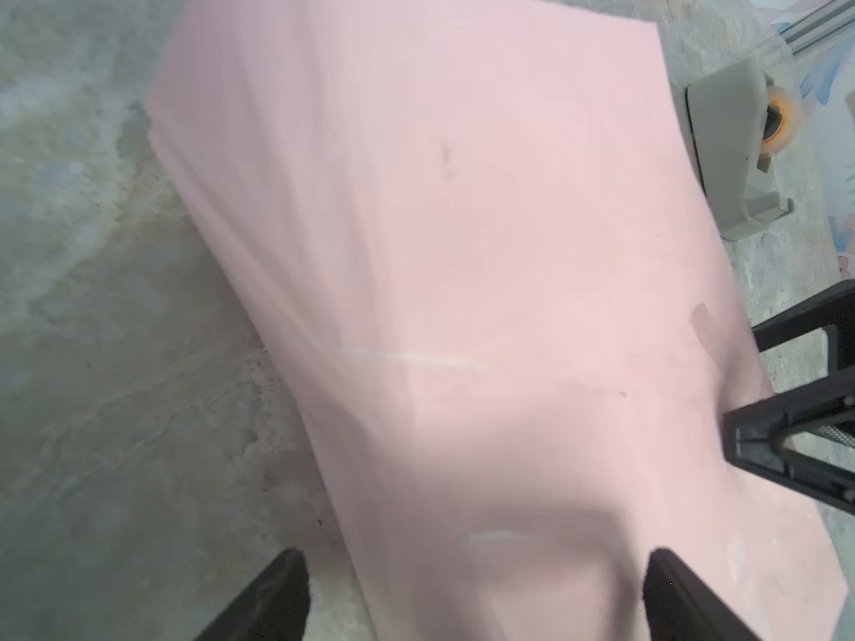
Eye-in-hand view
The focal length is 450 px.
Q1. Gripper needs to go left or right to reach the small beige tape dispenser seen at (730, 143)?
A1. right

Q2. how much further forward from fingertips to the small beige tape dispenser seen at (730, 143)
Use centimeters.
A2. 28.9 cm

